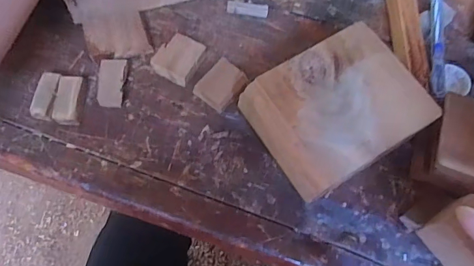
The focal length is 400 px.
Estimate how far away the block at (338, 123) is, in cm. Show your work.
Opposite edges: (270, 154), (402, 63)
Physical size ≈ 10.9 cm
Size in pixels = √((402 − 270)² + (154 − 63)²) = 160 px
Depth = focal length × physical size / size in pixels = 400 × 10.9 / 160 = 27.2 cm
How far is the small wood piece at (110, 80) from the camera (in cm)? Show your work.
Opposite edges: (114, 59), (108, 108)
Physical size ≈ 3.5 cm
Size in pixels = √((114 − 108)² + (108 − 59)²) = 49 px
Depth = focal length × physical size / size in pixels = 400 × 3.5 / 49 = 28.6 cm
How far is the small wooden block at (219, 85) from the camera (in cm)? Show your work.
Opposite edges: (237, 67), (205, 103)
Physical size ≈ 3.5 cm
Size in pixels = √((237 − 205)² + (103 − 67)²) = 48 px
Depth = focal length × physical size / size in pixels = 400 × 3.5 / 48 = 29.2 cm
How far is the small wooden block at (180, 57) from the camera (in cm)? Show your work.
Opposite edges: (188, 36), (165, 78)
Physical size ≈ 3.6 cm
Size in pixels = √((188 − 165)² + (78 − 36)²) = 48 px
Depth = focal length × physical size / size in pixels = 400 × 3.6 / 48 = 30.0 cm
